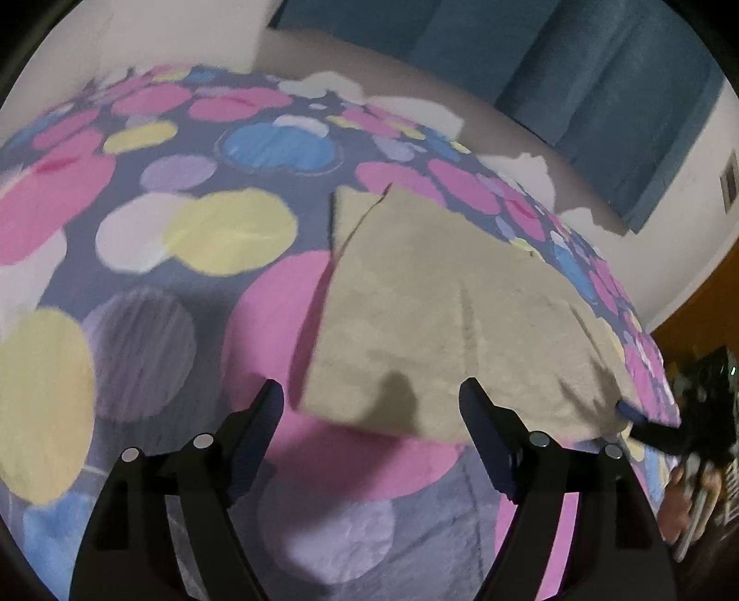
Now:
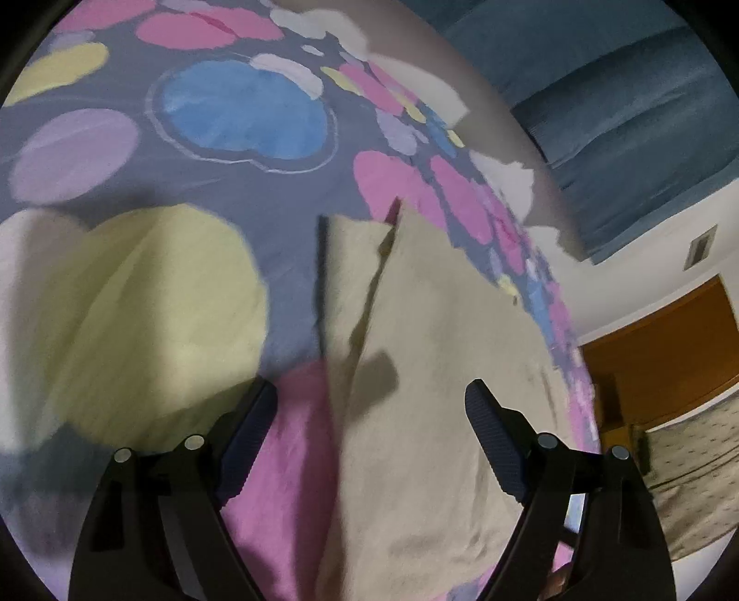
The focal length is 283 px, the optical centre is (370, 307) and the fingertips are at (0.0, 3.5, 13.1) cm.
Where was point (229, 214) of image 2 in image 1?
[274, 190]
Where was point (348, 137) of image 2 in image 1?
[350, 155]
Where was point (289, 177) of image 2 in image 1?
[310, 177]
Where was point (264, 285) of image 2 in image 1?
[295, 218]
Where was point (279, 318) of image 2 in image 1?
[303, 230]
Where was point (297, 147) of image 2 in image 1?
[313, 162]
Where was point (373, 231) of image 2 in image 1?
[368, 196]
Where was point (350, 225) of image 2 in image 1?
[346, 191]
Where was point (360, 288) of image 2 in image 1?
[353, 217]
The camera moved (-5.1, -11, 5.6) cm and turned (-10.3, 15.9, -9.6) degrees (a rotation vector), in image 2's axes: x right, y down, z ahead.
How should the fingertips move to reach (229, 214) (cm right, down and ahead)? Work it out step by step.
In image 1: (274, 190)
Lens distortion: too large to triangulate
Depth ~ 11.5 cm
Right of the camera ~ -6.6 cm
Down from the camera ~ -4.3 cm
Offset = (right, down, depth) - fingertips = (-6.6, -4.3, 11.5) - (0.0, 3.5, 13.1) = (-6.6, -7.8, -1.6) cm
Is that point where the fingertips would close? no
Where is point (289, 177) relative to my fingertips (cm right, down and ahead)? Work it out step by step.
In image 1: (310, 177)
Lens distortion: too large to triangulate
Depth ~ 15.2 cm
Right of the camera ~ -4.9 cm
Down from the camera ~ -7.8 cm
Offset = (right, down, depth) - fingertips = (-4.9, -7.8, 15.2) - (0.0, 3.5, 13.1) = (-4.9, -11.3, 2.1) cm
Is that point where the fingertips would close? no
